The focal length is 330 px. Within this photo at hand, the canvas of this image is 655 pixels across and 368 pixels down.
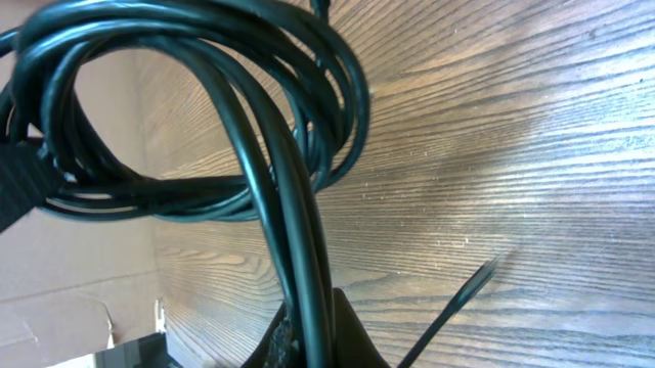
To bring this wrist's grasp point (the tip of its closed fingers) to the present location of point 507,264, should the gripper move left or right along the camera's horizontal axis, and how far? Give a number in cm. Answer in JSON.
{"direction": "right", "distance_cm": 11.9}

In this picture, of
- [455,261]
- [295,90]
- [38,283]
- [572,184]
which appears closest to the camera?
[295,90]

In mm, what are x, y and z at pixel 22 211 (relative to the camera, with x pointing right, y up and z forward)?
(-98, -9, 106)

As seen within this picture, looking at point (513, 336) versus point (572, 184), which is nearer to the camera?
point (572, 184)

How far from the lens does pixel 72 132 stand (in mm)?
112

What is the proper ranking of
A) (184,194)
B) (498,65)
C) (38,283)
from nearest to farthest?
(184,194) < (498,65) < (38,283)

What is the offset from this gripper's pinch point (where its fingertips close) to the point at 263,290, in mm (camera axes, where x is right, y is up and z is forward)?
(-82, -111, 352)

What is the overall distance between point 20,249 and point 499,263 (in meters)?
0.865

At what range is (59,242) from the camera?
70.9 centimetres

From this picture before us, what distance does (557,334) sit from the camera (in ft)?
0.645

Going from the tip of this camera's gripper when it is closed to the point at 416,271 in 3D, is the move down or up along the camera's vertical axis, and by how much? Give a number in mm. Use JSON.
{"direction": "down", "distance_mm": 37}

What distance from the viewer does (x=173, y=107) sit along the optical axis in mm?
660

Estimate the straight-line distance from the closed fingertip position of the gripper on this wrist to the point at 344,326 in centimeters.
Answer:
2.6

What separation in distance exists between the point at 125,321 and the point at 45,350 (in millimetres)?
143

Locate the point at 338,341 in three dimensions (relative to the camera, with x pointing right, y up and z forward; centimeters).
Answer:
(0.3, -3.1, 6.4)

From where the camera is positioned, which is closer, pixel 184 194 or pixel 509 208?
pixel 184 194

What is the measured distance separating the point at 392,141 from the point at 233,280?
0.358 metres

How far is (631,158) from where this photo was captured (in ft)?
0.549

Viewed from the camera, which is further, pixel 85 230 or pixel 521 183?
pixel 85 230

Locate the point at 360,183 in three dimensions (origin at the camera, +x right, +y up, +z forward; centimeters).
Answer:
(3.3, -0.1, 30.4)

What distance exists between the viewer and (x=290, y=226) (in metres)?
0.068

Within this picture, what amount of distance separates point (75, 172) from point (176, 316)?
0.736 meters

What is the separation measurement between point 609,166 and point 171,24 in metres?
0.212

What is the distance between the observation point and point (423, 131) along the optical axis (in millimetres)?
254

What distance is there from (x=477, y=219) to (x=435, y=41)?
0.131m

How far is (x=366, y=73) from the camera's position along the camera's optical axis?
290mm

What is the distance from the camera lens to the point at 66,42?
8.9 cm
